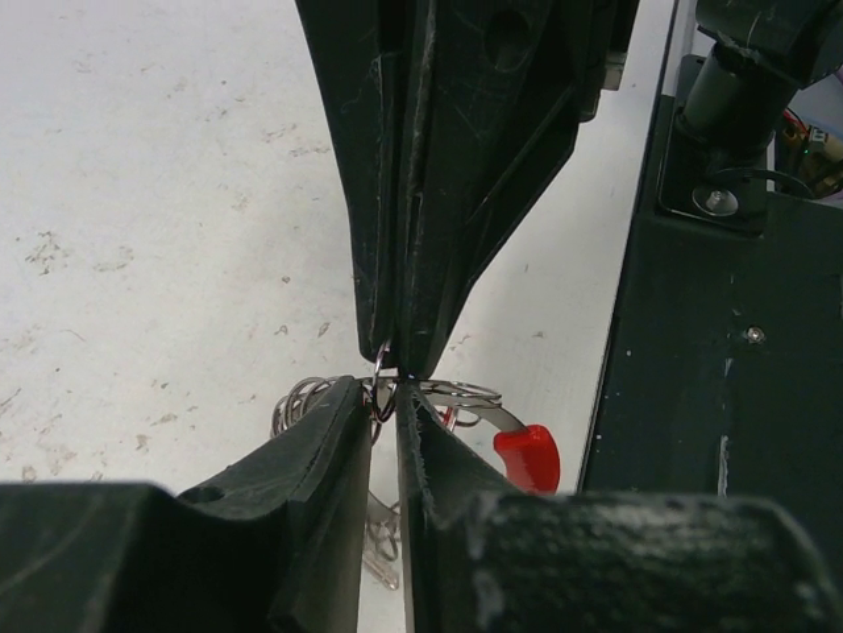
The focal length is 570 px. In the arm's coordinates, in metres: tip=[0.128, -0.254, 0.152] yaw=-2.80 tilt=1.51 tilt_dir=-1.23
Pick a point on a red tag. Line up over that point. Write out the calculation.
Red tag: pixel (523, 447)
Spot straight below the gripper: (379, 388)
Offset right in the picture ≈ 0.044 m
Offset up in the picture ≈ -0.002 m
Picture right, in the arm's axes = (cos(yaw), sin(yaw)) = (cos(-2.80), sin(-2.80)) = (-0.942, -0.335)
Picture up, in the arm's axes = (-sin(yaw), cos(yaw)) = (0.335, -0.942)
Move = offset right × picture right + offset up × picture up = 0.044 × (-0.942, -0.335) + (-0.002) × (0.335, -0.942) = (-0.042, -0.013) m
Goal = tip + move = (0.128, -0.254) + (-0.042, -0.013) = (0.086, -0.267) m
Length of the move = √((-0.042)² + (-0.013)²) = 0.044 m
Lined up to begin with (within 0.02 m)? 0.044 ≥ 0.02, so no
